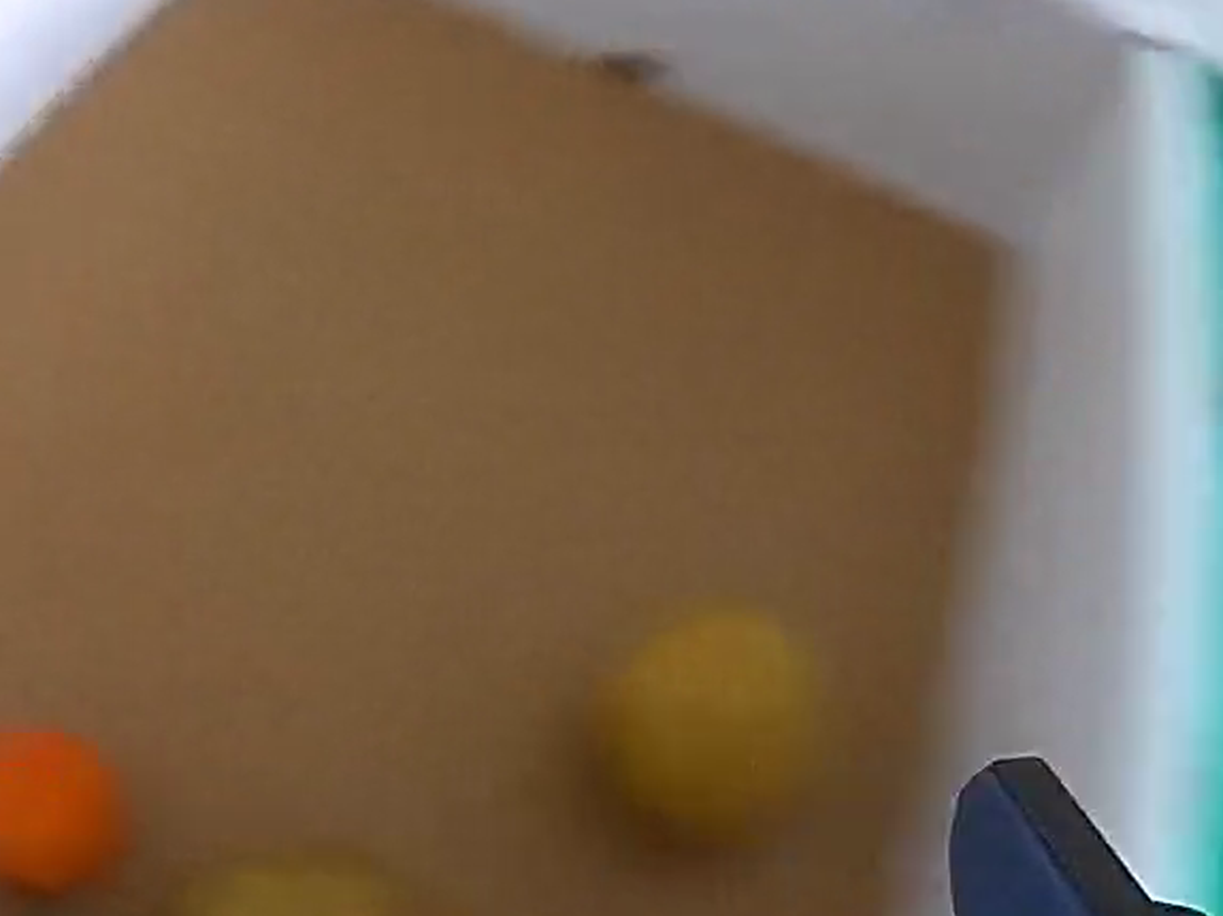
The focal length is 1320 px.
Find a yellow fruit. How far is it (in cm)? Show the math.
Pixel: (704, 721)
Edge pixels: (633, 805), (797, 641)
Size in pixels = sqrt((797 - 633)^2 + (805 - 641)^2) = 232 px
Physical size: about 5.0 cm
Distance from the camera = focal length * physical size / size in pixels = 1320 * 5.0 / 232 = 28.4 cm
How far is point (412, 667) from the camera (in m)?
0.301
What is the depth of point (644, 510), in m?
0.339
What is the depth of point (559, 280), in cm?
37.9
